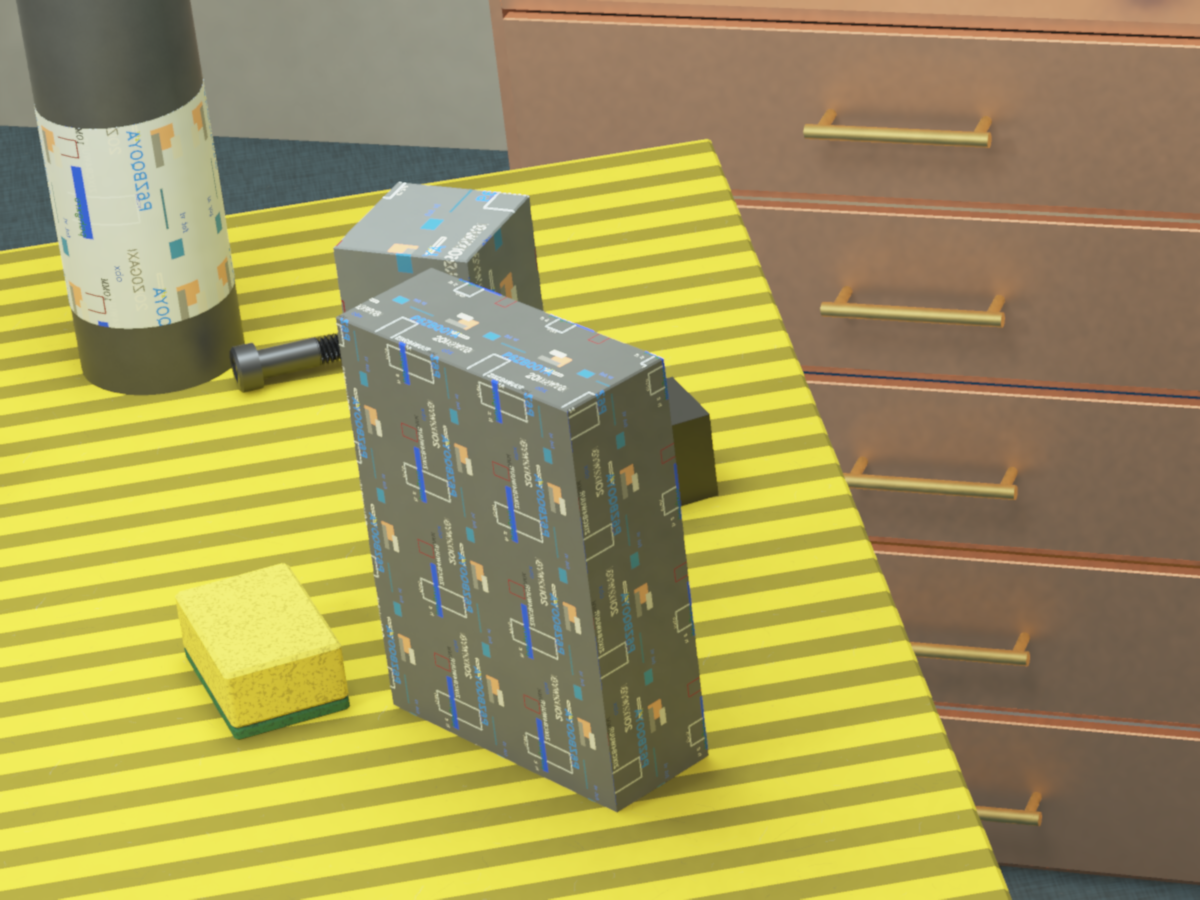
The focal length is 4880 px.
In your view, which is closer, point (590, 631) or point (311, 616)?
point (590, 631)

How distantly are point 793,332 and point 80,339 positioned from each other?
1095 mm

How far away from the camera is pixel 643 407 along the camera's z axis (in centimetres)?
210.1

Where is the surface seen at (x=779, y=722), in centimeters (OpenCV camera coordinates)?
(8.2, 12.4, 221.8)

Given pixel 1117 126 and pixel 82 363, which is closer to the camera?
pixel 82 363

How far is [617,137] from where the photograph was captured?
3552mm

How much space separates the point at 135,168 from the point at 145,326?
0.091m

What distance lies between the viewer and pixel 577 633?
6.990 feet

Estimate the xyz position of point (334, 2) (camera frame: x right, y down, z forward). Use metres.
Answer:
(-0.271, -0.456, 4.983)

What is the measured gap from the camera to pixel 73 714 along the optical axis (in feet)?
7.513

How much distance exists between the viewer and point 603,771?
2.160 m

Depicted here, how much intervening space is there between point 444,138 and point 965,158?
5.292 feet

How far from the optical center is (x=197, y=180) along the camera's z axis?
8.281ft

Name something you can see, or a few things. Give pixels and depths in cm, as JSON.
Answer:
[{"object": "sponge", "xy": [262, 651], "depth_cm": 225.1}]

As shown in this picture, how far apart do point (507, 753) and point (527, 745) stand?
0.018 metres

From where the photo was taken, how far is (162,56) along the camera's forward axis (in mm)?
2482

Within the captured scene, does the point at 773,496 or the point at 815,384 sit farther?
the point at 815,384

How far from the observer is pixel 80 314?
2.560 m
